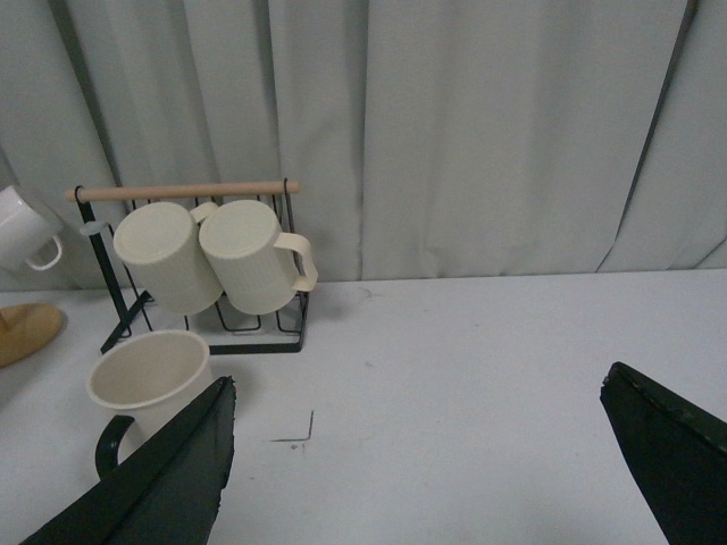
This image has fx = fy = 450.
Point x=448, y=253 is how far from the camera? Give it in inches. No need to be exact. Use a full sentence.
In this image, the depth of point x=448, y=253 is roughly 24 inches.
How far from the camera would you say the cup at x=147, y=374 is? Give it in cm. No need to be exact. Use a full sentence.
Seen from the camera, the cup at x=147, y=374 lies at a depth of 41 centimeters.
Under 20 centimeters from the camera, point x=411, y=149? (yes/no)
no
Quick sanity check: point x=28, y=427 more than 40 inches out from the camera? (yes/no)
no
